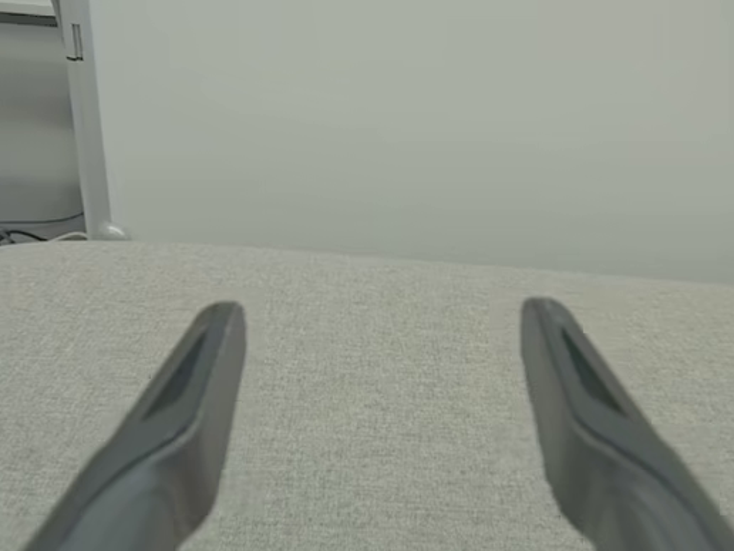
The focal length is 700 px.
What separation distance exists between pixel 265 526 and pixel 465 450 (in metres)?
0.091

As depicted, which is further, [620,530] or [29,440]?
[29,440]

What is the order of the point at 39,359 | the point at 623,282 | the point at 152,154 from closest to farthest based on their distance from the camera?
1. the point at 39,359
2. the point at 623,282
3. the point at 152,154

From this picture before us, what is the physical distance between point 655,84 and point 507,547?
472 mm

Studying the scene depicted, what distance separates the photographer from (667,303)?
0.431 m

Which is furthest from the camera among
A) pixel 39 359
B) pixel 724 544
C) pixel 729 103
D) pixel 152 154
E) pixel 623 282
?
pixel 152 154

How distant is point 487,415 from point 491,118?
37.1 cm

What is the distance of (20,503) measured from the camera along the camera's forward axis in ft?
0.835

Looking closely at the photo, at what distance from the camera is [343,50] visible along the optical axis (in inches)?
23.80

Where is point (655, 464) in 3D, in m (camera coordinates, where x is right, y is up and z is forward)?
(0.032, -0.021, 0.077)

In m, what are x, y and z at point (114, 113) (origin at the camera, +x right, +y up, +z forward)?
(-0.239, 0.154, 0.650)

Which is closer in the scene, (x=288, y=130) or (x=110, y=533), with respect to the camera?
(x=110, y=533)

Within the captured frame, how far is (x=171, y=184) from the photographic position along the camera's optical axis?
680 millimetres

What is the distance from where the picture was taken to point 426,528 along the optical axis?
0.258 m

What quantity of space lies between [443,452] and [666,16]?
450 mm

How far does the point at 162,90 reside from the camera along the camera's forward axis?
0.636m

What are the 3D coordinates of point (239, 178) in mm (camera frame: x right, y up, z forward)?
(-124, 94, 671)

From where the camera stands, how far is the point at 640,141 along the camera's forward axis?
619 millimetres

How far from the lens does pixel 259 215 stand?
689mm

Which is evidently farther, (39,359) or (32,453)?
(39,359)

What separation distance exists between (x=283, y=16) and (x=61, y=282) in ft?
1.038

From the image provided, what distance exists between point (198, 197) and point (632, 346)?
0.451 metres

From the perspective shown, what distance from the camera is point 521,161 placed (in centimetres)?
63.7
